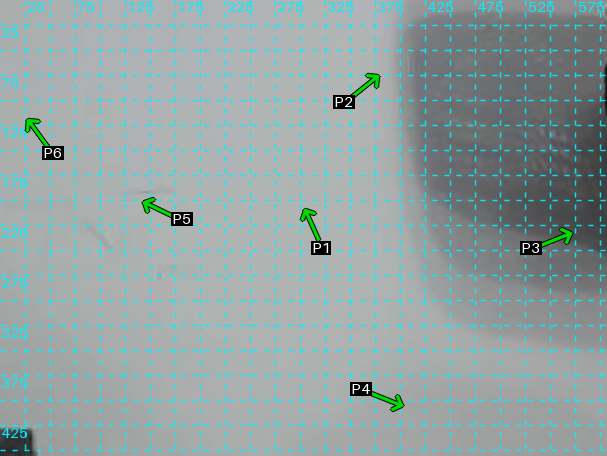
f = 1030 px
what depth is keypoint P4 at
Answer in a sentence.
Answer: It's 37.2 centimetres away.
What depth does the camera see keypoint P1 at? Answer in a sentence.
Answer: The depth is 43.0 centimetres.
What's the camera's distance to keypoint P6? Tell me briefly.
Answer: Around 45.7 centimetres.
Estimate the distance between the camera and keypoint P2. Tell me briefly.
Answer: Looks like 48.7 centimetres.
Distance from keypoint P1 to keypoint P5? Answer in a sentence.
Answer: The distance is about 6.7 centimetres.
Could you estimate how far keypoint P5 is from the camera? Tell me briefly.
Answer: 42.9 centimetres or so.
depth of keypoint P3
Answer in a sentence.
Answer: It's roughly 42.8 centimetres from the lens.
